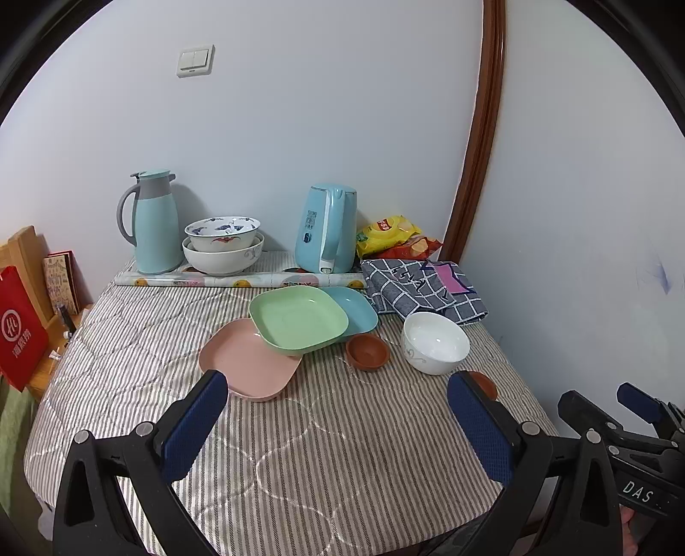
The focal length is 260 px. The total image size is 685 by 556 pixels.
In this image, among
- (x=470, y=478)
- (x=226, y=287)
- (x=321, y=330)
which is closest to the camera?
(x=470, y=478)

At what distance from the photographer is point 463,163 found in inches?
26.73

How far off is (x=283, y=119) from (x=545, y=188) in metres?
0.659

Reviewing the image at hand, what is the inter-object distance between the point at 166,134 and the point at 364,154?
52.9 centimetres

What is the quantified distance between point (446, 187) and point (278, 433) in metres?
0.782

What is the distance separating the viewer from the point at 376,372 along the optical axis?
1.330ft

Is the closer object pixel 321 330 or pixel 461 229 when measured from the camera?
pixel 321 330

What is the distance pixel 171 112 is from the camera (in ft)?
1.417

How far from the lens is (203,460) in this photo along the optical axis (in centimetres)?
23.9

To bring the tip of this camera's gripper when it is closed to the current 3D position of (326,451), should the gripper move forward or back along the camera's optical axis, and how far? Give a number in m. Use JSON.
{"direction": "forward", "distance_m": 0.153}

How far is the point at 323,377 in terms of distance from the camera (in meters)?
0.384

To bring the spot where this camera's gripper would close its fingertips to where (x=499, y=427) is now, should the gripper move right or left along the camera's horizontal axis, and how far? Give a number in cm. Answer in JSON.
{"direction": "right", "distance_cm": 5.3}

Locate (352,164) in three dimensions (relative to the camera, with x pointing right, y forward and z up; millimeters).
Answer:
(38, 631, 350)

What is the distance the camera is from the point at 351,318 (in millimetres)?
499

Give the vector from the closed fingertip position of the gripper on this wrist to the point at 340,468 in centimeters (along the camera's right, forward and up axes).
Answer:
(0.3, 13.6, -16.9)

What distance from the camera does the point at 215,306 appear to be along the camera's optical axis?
1.548 feet

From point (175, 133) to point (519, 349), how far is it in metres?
1.037

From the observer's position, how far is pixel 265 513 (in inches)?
8.05

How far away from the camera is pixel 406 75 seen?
0.505 metres

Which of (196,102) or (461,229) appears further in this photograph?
(461,229)

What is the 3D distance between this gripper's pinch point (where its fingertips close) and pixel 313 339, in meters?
0.271

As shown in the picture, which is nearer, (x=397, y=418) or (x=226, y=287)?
(x=397, y=418)

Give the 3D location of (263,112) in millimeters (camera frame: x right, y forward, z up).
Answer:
(-183, 505, 449)

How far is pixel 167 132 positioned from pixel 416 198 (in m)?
0.725

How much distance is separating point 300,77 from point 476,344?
0.747 meters

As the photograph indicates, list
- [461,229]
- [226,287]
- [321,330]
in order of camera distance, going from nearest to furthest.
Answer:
[321,330]
[226,287]
[461,229]

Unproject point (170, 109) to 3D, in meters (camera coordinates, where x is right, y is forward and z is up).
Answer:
(-0.418, 0.427, 0.469)
